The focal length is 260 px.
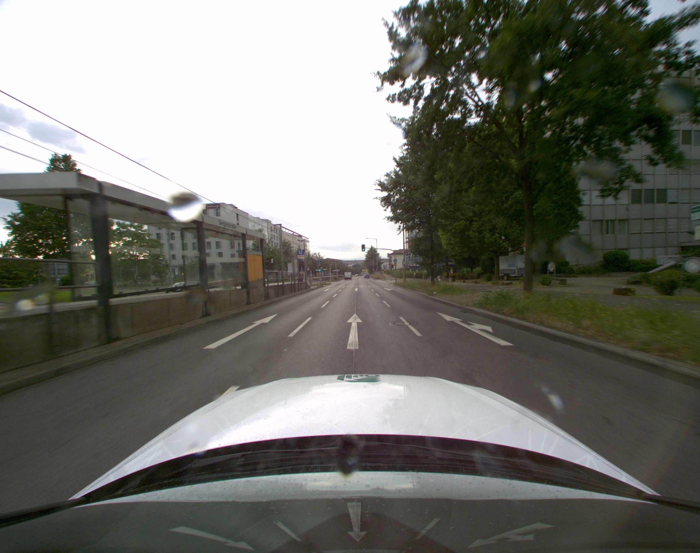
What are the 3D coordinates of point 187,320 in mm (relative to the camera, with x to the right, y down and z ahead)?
(-5252, 1410, 8230)

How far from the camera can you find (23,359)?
4.20 meters

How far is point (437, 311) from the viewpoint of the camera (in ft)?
33.9

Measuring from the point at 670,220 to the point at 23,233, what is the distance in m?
65.7

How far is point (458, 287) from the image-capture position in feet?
60.6

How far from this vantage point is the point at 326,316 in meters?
9.73

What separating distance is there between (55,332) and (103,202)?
2.73 meters

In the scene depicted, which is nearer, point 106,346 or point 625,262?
point 106,346

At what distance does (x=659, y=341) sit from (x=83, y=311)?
34.7 ft

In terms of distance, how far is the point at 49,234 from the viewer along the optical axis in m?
22.5

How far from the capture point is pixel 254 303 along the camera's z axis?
42.8 ft

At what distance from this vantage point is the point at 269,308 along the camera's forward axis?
1202cm

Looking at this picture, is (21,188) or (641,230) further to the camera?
(641,230)

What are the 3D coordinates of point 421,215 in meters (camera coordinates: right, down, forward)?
(5.20, -4.54, 20.42)

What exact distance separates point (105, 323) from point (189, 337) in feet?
5.25

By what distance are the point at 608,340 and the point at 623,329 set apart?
54 centimetres

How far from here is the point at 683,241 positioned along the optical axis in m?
30.2

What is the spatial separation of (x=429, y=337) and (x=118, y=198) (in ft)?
25.5

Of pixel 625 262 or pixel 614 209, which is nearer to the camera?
pixel 625 262

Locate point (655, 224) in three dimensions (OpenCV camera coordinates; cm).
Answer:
(3460, -574, 3015)

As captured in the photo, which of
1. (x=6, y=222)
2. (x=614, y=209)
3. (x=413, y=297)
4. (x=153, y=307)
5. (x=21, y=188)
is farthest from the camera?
(x=614, y=209)

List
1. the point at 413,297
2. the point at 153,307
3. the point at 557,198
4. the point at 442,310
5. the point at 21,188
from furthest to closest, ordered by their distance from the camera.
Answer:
1. the point at 413,297
2. the point at 442,310
3. the point at 557,198
4. the point at 153,307
5. the point at 21,188

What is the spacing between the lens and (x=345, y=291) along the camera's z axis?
75.7ft
